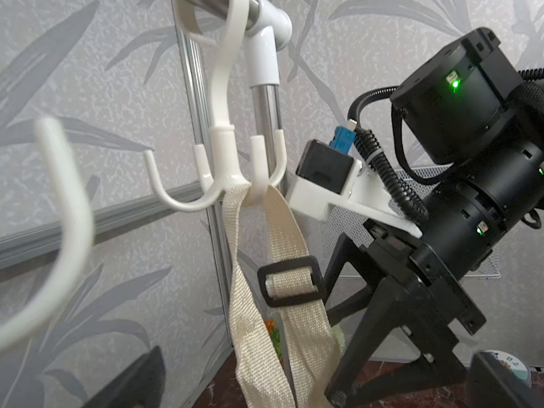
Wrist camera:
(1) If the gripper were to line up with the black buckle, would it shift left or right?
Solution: Pretty sure it's left.
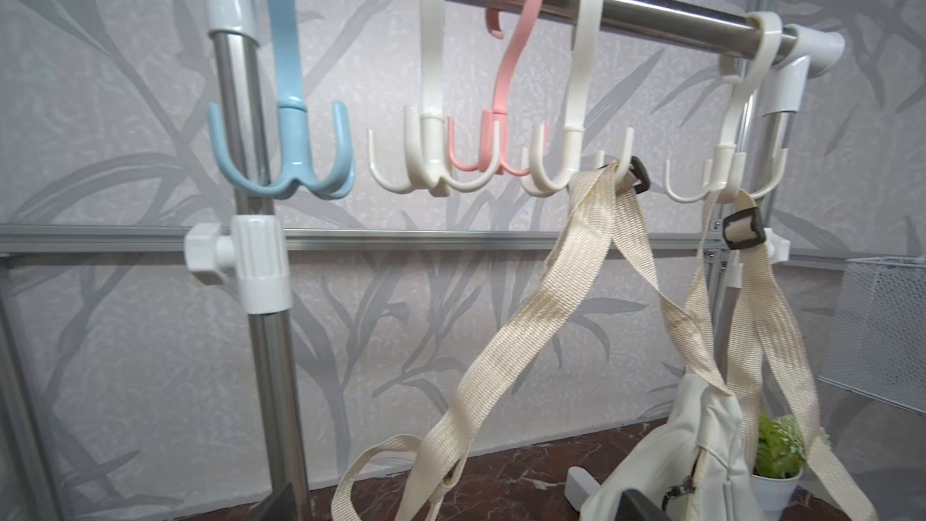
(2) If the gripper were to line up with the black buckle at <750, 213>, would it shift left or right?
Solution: Pretty sure it's right.
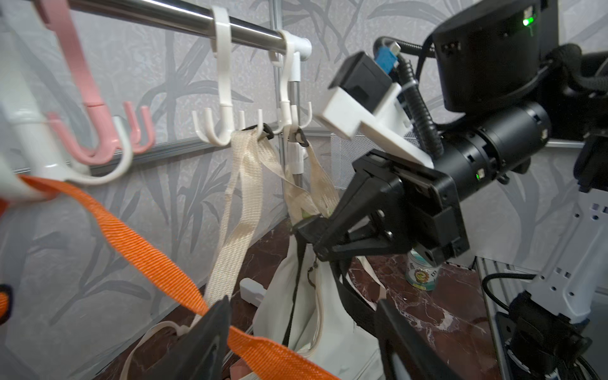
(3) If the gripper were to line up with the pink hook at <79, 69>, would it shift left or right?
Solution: Pretty sure it's left.
